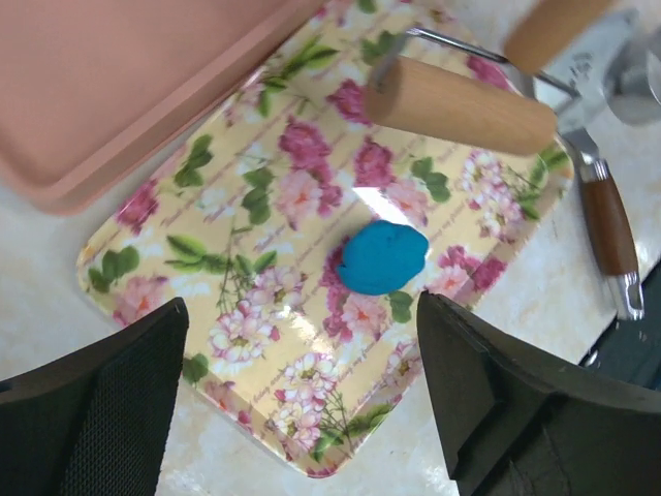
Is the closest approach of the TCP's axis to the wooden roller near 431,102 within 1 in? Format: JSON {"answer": false}
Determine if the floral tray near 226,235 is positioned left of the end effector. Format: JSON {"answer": true}
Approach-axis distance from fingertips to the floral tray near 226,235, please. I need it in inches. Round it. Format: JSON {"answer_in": 4}
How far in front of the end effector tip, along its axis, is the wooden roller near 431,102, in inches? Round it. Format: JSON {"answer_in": 4}
